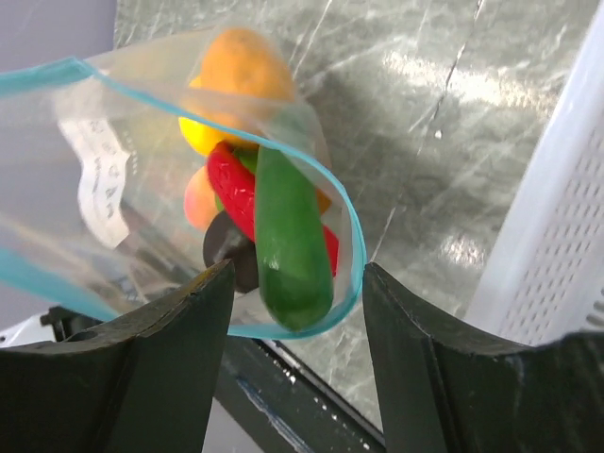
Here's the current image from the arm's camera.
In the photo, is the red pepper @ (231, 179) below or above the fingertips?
above
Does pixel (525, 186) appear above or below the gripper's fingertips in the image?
above
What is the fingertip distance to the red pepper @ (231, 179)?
78 mm
